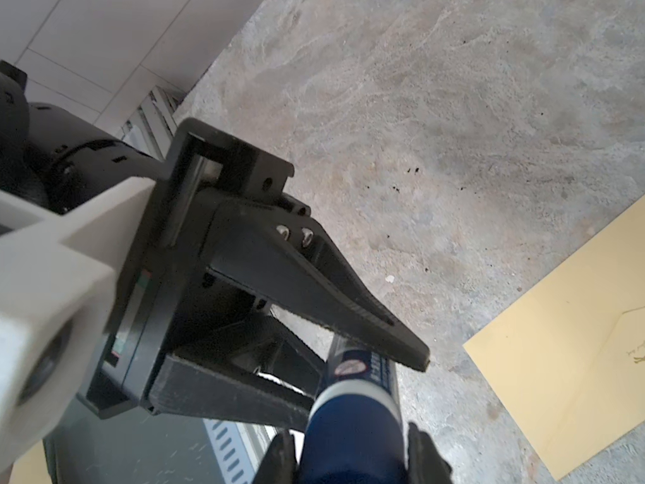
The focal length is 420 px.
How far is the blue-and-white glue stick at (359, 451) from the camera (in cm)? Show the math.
Physical size ~ 2.1 cm
Endpoints: (302, 451), (404, 451)
Size in pixels = 404 - 302 = 102 px
Depth = focal length * physical size / size in pixels = 420 * 2.1 / 102 = 8.6 cm
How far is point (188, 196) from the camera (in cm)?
14.1
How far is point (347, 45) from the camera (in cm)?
50.6
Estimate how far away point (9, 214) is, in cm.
9.4
